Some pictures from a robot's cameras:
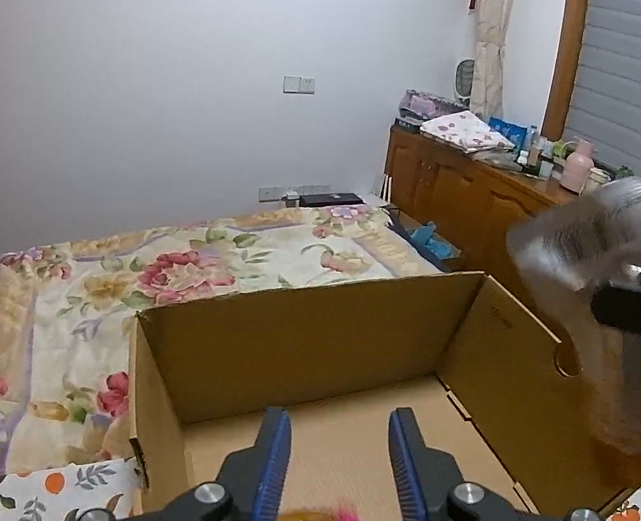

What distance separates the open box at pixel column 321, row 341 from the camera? ~12.1 inches
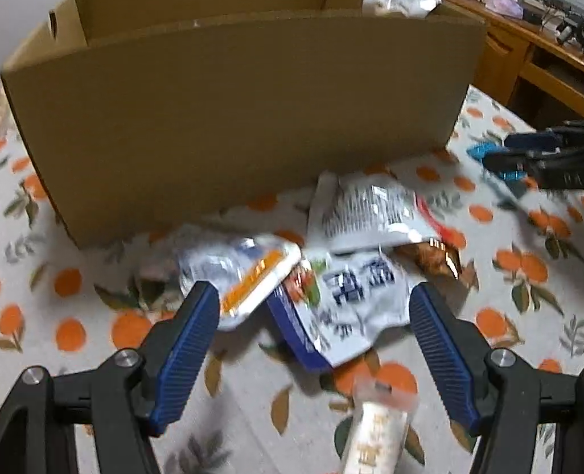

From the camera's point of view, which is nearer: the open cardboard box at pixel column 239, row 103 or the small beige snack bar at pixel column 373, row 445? The small beige snack bar
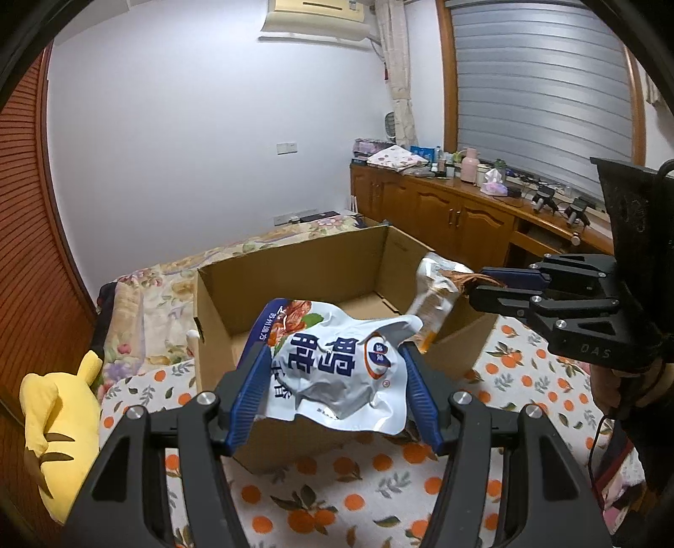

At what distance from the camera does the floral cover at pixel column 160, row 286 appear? ~37.0 inches
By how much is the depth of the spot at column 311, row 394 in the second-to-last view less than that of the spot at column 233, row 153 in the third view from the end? 68.2 inches
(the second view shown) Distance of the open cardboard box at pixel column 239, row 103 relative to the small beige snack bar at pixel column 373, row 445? ~6.5 inches
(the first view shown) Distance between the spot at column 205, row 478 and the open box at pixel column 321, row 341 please ~5.6 inches
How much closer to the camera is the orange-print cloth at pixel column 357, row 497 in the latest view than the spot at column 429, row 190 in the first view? 69.3 inches
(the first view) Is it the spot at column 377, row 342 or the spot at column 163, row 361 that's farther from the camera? The spot at column 377, row 342
